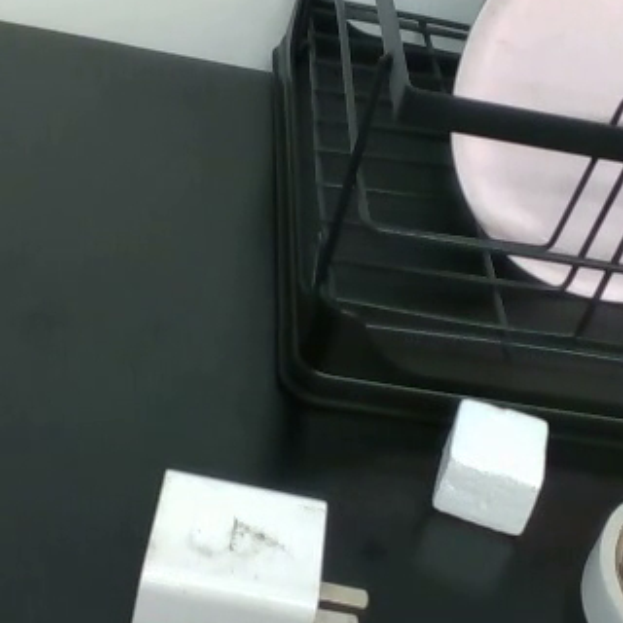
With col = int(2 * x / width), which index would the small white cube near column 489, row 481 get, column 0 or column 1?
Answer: Column 1
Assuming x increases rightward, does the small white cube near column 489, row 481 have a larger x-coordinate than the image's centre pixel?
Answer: Yes
